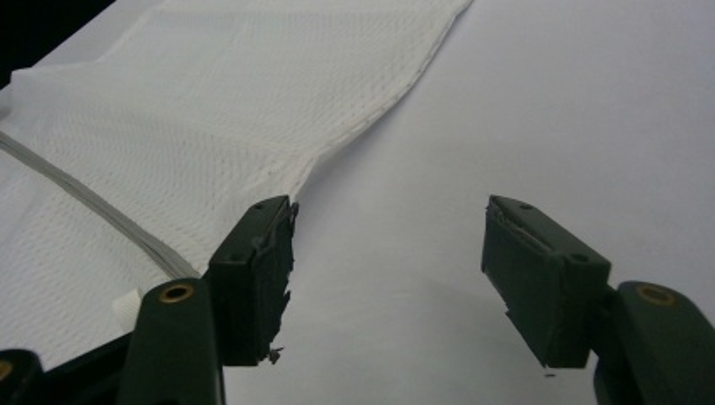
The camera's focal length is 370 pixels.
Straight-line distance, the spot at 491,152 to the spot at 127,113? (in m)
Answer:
0.291 m
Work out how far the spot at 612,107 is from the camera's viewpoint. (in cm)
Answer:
16.5 cm
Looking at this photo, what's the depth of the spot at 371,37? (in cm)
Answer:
26.0 cm
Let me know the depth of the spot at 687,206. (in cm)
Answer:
13.2 cm
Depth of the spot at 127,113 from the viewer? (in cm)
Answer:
30.4 cm
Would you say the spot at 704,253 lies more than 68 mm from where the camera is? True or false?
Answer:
true
